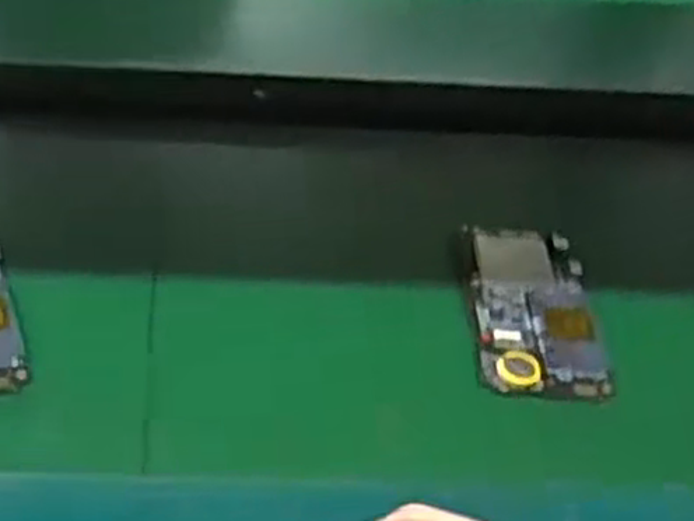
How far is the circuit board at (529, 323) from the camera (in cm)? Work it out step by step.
Edges: (539, 232), (539, 397)
Physical size ≈ 8.8 cm
Apparent size = 397 - 232 = 165 px
Focal length ≈ 990 px
Depth = focal length · physical size / apparent size = 990 · 8.8 / 165 = 52.8 cm
